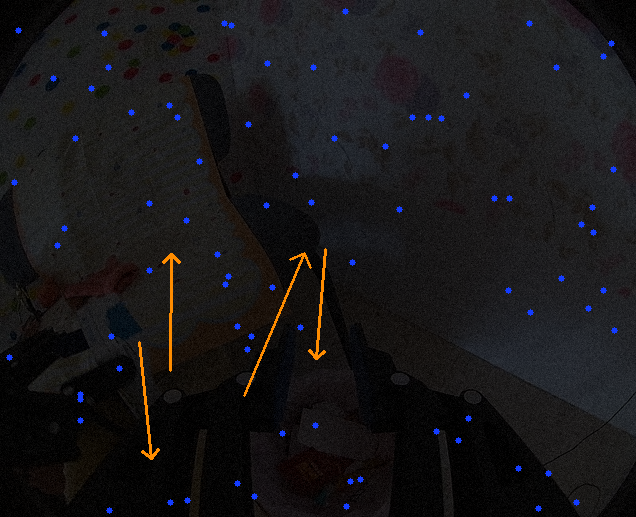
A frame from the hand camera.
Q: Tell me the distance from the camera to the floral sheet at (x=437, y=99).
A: Around 0.340 meters
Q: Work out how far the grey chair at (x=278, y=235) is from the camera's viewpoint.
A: Around 0.337 meters
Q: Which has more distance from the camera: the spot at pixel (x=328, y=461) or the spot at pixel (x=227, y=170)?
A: The spot at pixel (x=227, y=170)
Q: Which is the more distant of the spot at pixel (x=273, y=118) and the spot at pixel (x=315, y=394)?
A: The spot at pixel (x=273, y=118)
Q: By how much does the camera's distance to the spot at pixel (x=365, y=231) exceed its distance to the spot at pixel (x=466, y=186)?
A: Around 0.272 meters
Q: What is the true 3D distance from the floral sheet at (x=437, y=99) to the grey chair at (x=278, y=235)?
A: Around 0.392 meters
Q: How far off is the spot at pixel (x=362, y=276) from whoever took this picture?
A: Around 0.804 meters
